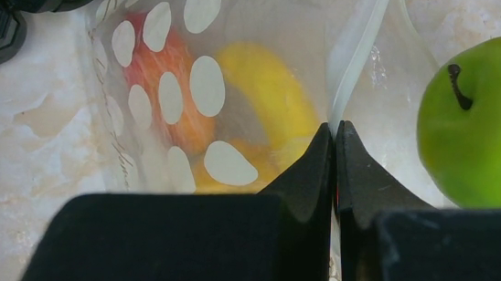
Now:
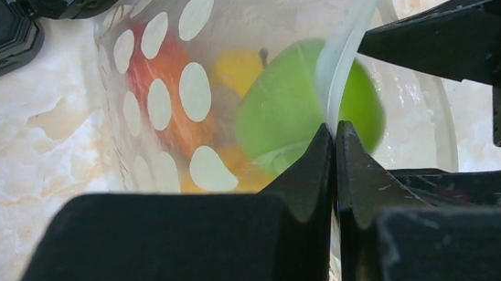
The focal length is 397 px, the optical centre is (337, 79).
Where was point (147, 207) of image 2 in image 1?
on the gripper
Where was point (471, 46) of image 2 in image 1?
moved
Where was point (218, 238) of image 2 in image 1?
on the gripper
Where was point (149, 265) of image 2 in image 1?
on the gripper
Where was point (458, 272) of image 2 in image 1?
on the gripper
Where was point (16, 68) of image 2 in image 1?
out of view
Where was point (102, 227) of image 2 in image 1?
on the gripper
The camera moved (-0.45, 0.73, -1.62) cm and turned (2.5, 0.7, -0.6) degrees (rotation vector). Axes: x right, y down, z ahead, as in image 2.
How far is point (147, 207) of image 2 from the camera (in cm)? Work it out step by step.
In image 1: it moves with the camera, so can't triangulate
Depth ≈ 3.3 cm
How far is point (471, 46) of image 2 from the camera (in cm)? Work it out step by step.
In image 1: it moved, so can't triangulate
Depth ≈ 19.4 cm
